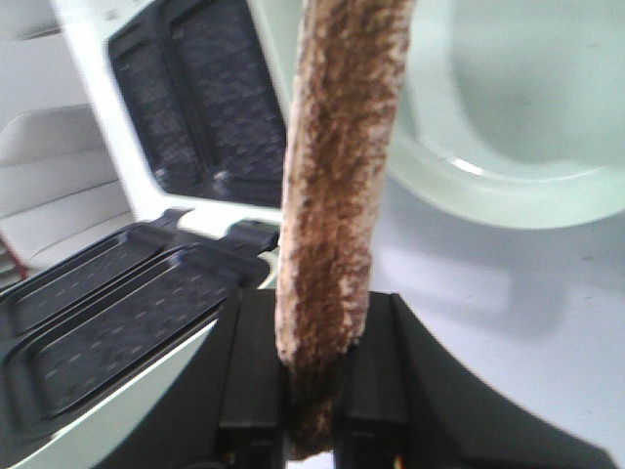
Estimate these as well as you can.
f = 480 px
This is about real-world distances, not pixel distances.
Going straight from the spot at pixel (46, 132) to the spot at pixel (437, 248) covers one hundred forty-four centimetres.
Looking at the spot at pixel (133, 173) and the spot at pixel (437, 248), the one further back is the spot at pixel (133, 173).
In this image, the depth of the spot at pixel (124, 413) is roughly twenty centimetres.
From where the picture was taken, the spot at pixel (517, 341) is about twenty-five centimetres away.
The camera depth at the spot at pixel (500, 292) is twenty-five centimetres.
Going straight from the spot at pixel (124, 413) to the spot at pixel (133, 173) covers fifty-two centimetres.
